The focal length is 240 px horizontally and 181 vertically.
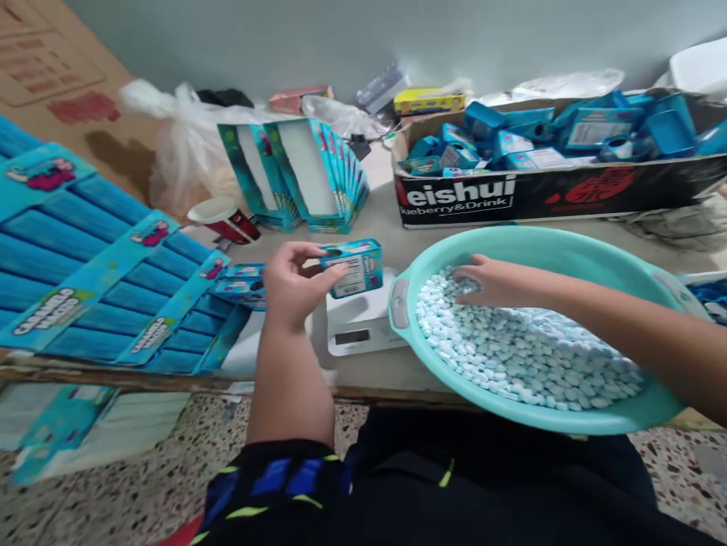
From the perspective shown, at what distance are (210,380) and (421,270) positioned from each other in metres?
0.398

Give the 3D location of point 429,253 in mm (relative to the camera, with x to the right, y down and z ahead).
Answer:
(92, -35, 325)

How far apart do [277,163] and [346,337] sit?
1.432ft

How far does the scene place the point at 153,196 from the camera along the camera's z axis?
2.328ft

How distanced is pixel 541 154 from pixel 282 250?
1.464 feet

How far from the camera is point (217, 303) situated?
421 mm

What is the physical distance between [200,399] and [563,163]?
1660 mm

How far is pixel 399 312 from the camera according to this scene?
28.5cm

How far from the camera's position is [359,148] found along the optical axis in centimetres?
75.3

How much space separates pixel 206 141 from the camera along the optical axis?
1.963ft

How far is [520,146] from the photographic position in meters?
0.413

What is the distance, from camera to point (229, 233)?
1.868 feet

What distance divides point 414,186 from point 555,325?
0.334 m

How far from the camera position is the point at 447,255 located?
0.345 meters

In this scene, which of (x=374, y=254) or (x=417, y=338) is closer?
(x=417, y=338)

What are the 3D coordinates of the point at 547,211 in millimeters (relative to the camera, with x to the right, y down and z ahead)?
(337, -148, 400)

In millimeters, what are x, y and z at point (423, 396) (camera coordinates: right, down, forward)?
(77, 211, 305)

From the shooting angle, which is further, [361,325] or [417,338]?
[361,325]

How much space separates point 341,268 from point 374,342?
165 millimetres

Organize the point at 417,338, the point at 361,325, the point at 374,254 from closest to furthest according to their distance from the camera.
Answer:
the point at 417,338 → the point at 374,254 → the point at 361,325

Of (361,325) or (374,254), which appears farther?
(361,325)

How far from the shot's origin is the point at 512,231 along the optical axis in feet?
1.048

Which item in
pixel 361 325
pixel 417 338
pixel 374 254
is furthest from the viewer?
pixel 361 325
